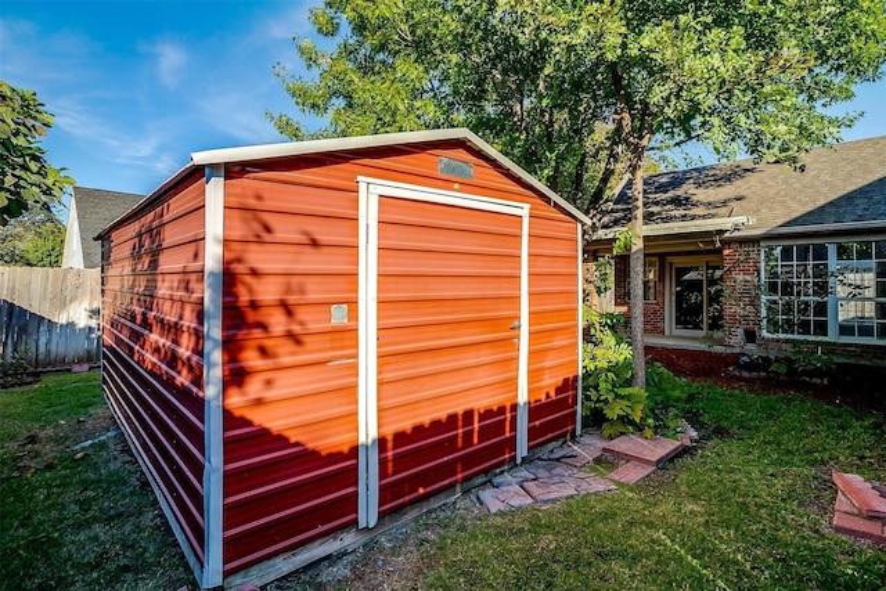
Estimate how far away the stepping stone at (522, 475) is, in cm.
416.0
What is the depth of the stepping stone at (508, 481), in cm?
403.5
